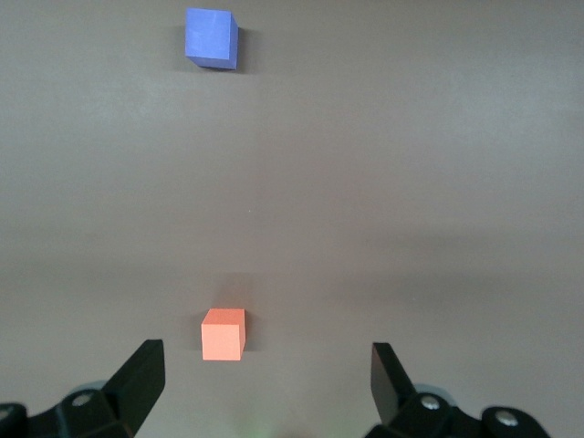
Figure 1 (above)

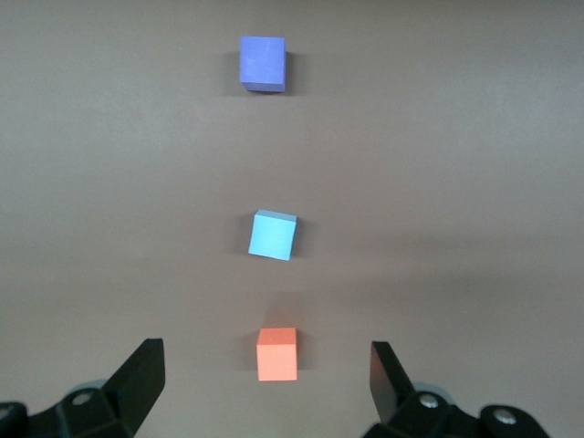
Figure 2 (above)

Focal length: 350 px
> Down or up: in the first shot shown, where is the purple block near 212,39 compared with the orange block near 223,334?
Up
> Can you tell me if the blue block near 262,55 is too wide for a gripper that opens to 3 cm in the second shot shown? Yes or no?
Yes
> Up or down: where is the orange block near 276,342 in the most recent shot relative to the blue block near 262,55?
Down
